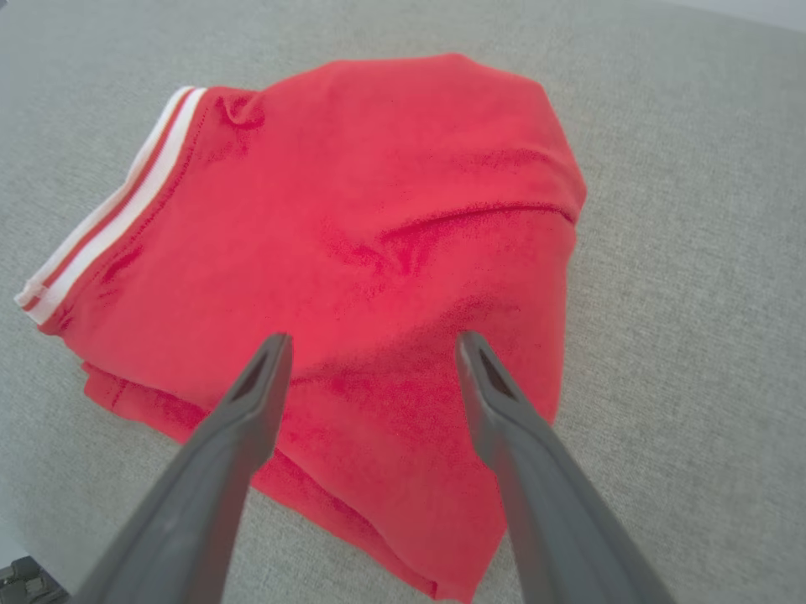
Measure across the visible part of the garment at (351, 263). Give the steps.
Real span ≈ 21.0 cm
Edges: (145, 144), (560, 385)
Span in the image = √((560 − 145)² + (385 − 144)²) = 480 px
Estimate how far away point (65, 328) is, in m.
0.192
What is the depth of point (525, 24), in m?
0.259
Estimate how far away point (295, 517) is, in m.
0.174
